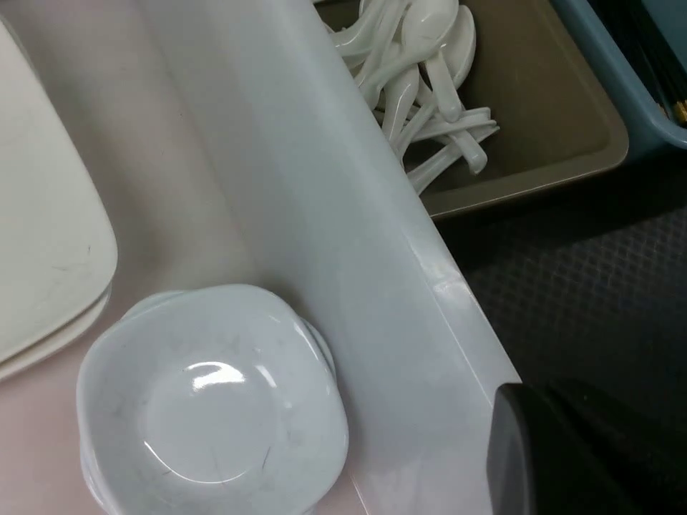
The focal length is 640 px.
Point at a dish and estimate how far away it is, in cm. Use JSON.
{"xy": [212, 400], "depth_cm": 34.8}
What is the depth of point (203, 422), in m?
0.343
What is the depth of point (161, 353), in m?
0.342
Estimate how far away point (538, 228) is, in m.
0.479
